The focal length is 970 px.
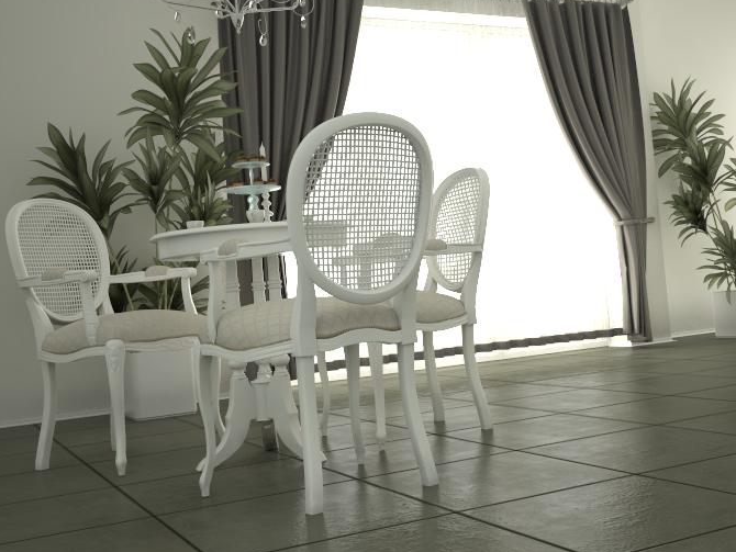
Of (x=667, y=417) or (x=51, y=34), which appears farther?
(x=51, y=34)

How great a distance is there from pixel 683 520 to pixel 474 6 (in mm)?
5203

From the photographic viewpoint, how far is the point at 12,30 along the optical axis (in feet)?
18.3

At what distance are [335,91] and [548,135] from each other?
5.83ft

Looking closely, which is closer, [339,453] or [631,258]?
[339,453]

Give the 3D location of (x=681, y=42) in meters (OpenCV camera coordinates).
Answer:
(2.68, -2.00, 8.06)

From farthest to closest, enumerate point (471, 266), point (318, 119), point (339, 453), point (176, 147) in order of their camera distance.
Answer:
1. point (318, 119)
2. point (176, 147)
3. point (471, 266)
4. point (339, 453)

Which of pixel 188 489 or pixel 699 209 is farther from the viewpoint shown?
pixel 699 209

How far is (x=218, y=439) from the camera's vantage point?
4209mm

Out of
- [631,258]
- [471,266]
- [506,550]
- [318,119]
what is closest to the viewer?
[506,550]

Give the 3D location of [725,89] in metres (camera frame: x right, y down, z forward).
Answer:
(3.13, -1.63, 8.24)

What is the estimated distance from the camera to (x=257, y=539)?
2392 millimetres

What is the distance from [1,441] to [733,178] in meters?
5.58

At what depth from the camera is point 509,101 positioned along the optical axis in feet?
22.4

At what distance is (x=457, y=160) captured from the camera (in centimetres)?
662

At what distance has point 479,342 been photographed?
22.0 ft

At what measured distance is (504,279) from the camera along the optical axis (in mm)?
6726

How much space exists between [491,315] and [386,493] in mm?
4089

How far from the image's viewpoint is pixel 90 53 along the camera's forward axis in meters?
5.74

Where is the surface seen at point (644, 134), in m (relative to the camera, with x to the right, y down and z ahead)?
(2.17, -1.11, 7.45)

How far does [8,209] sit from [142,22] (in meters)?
1.36

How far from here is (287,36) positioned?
6077mm

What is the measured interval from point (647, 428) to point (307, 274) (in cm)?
155
